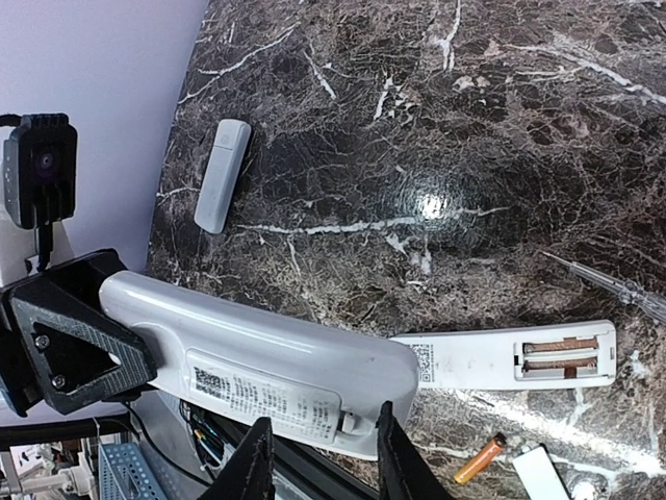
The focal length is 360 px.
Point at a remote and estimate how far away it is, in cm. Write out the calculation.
Location: (232, 135)
Opposite edges: (205, 230), (237, 120)
Size in the image = √((237 − 205)² + (230 − 120)²) = 115 px
Physical size ≈ 13.3 cm
Depth = focal length × physical size ÷ size in the image = 360 × 13.3 ÷ 115 = 41.6 cm
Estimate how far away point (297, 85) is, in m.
0.344
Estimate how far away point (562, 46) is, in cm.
17.8
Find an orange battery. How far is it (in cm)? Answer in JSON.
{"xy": [495, 447], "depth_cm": 18.9}
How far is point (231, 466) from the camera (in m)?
0.067
